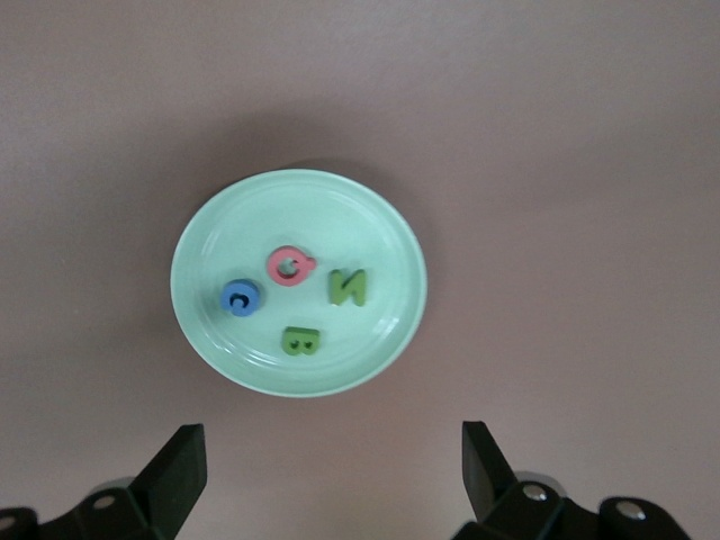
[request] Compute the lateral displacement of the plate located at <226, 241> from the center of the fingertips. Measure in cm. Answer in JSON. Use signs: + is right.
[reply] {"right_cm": -9.4}
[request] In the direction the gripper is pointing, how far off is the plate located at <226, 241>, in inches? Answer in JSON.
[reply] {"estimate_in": 7.4}
